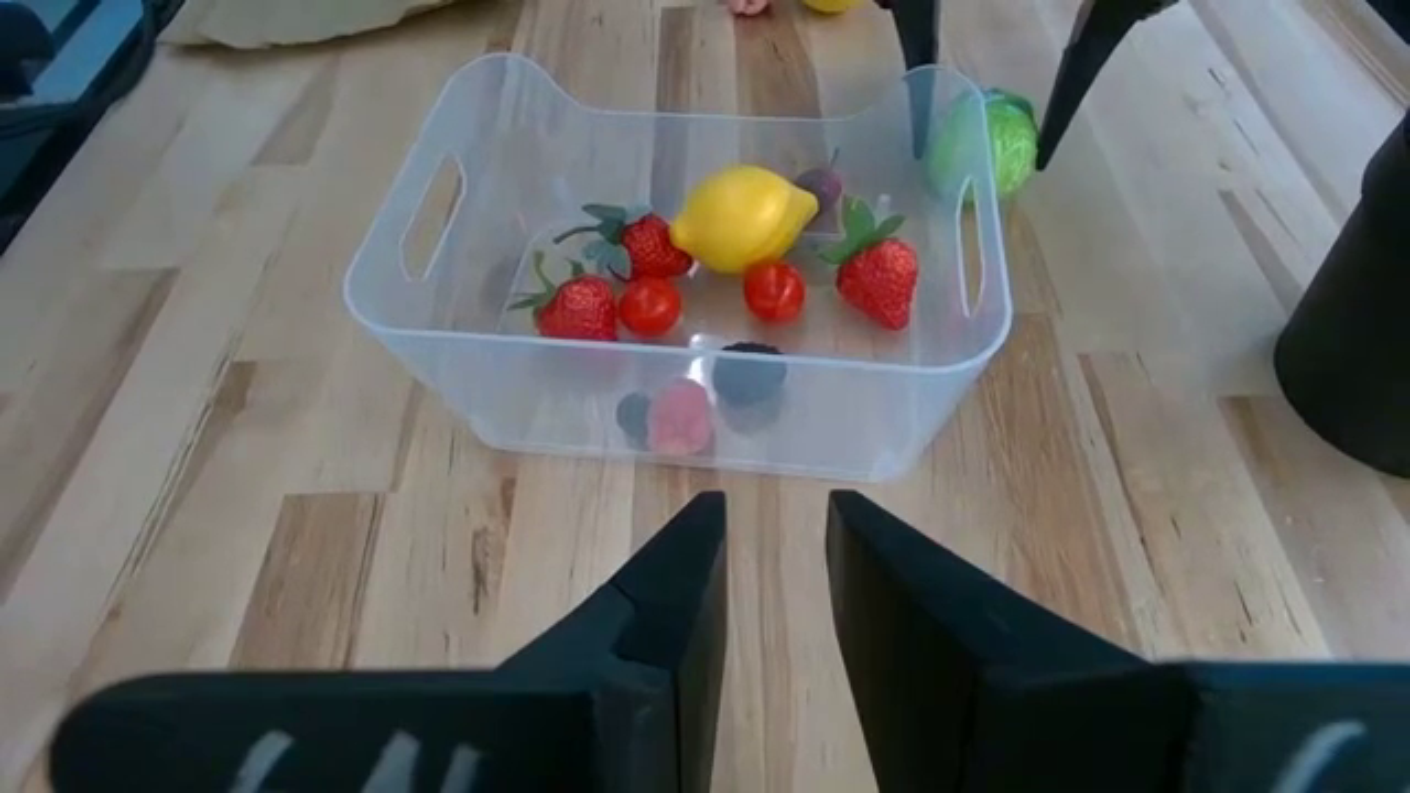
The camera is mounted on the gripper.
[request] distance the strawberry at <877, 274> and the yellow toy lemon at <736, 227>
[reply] 58mm
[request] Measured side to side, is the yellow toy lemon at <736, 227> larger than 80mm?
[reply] no
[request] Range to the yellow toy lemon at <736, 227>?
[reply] 277mm
